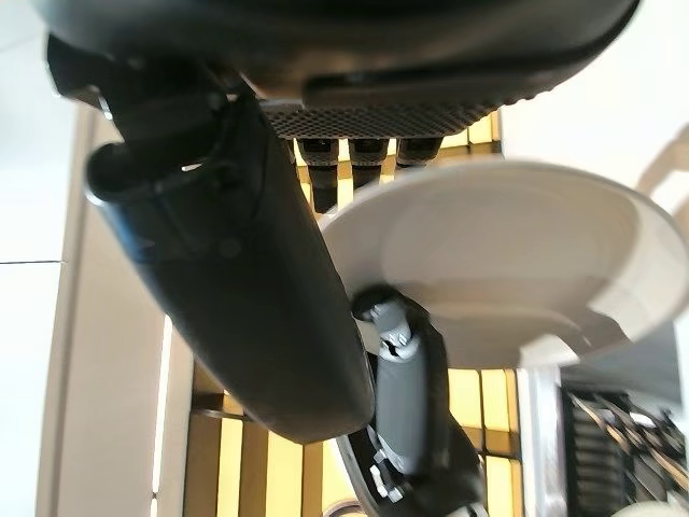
How far away does the point at [231, 387] sit from the point where this was shot? Use a full sentence.
Looking through the camera, the point at [231, 387] is about 8 cm away.
Find the distance between the point at [283, 135] and the camera. Use a full sentence.
From where the picture was taken, the point at [283, 135] is about 8 cm away.
How far from the point at [231, 387] is the point at [368, 379]? Use a full sentence.
The straight-line distance between the point at [368, 379] and the point at [231, 387] is 4 cm.
What's the camera-distance offset of the point at [622, 240] beyond the point at [368, 379]? Use a full sentence.
The extra depth of the point at [622, 240] over the point at [368, 379] is 6 cm.
Depth reading at the point at [599, 201]? Use a full sentence.
The distance from the camera to the point at [599, 201] comes out to 13 cm.
